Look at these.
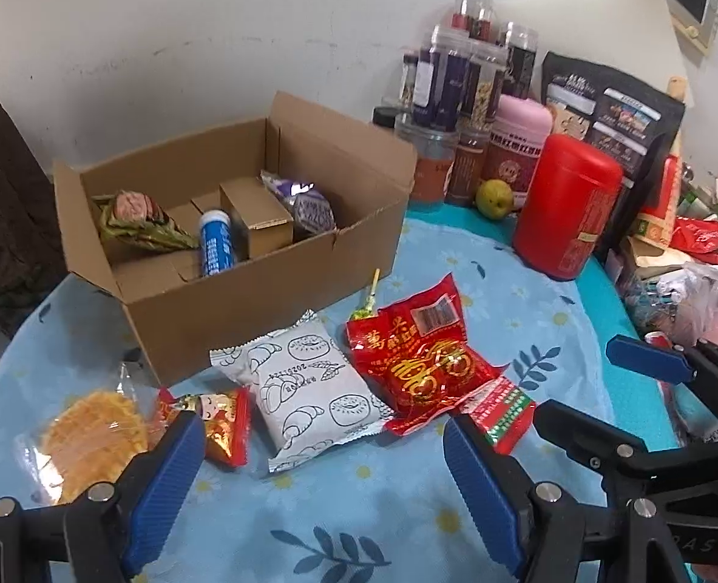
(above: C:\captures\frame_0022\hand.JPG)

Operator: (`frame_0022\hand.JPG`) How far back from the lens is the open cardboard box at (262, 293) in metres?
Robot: 0.241 m
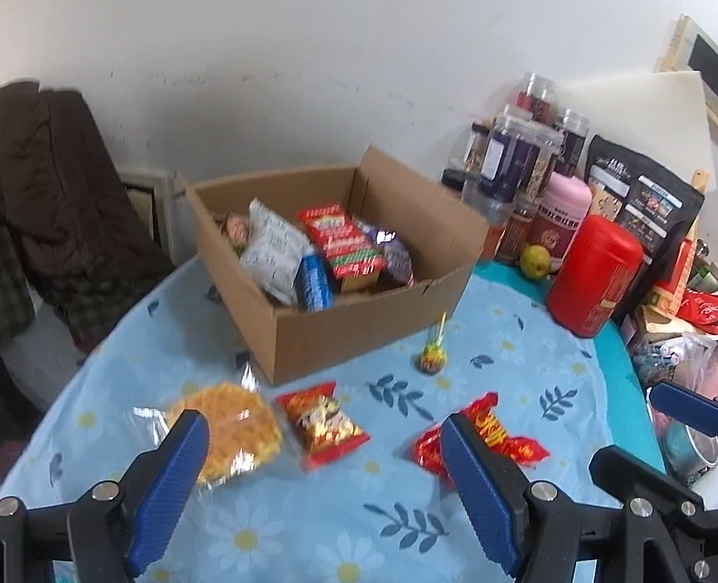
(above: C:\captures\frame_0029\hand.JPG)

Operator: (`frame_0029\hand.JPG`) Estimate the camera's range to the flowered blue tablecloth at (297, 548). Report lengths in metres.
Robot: 0.204 m
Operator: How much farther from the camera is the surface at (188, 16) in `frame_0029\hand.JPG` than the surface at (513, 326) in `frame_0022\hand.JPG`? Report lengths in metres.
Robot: 0.270 m
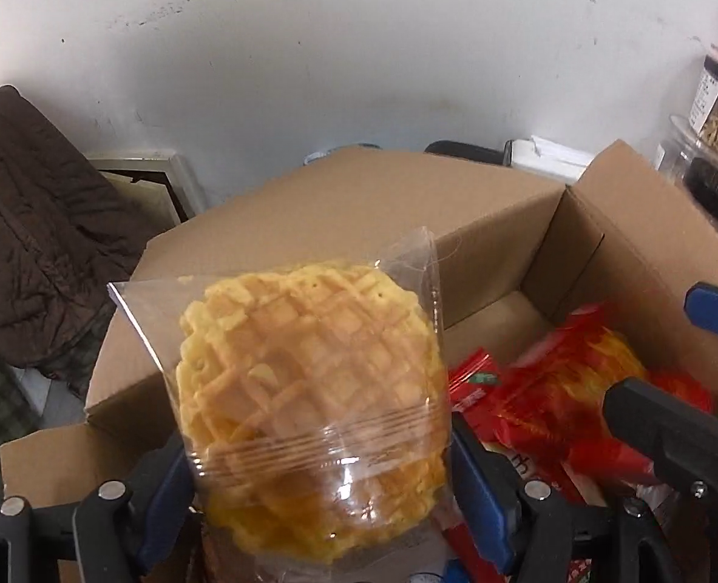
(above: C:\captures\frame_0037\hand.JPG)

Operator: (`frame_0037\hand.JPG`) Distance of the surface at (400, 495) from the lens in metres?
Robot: 0.081 m
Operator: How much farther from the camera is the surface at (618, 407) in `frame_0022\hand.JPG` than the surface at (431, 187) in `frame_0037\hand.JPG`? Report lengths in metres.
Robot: 0.075 m
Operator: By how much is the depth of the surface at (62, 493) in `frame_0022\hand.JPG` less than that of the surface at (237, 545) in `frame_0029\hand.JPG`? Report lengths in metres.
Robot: 0.071 m
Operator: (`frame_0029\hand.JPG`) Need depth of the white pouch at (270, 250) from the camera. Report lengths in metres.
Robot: 0.356 m
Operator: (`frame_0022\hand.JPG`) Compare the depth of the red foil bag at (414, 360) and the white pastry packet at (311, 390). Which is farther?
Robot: The red foil bag
